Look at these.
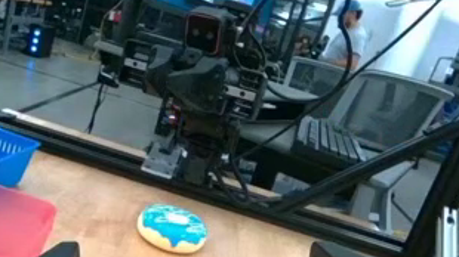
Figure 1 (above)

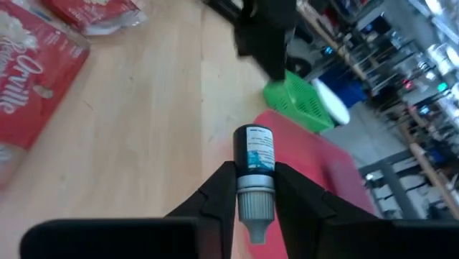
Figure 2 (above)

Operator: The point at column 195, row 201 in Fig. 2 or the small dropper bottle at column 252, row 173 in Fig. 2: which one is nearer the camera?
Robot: The point at column 195, row 201 in Fig. 2 is nearer.
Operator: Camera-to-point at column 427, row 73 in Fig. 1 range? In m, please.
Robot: It's about 4.07 m away.
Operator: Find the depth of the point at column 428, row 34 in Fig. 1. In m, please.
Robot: 4.03 m.
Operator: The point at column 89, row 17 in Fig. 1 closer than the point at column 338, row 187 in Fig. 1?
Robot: No
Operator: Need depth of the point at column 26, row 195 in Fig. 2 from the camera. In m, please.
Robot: That's 0.16 m.
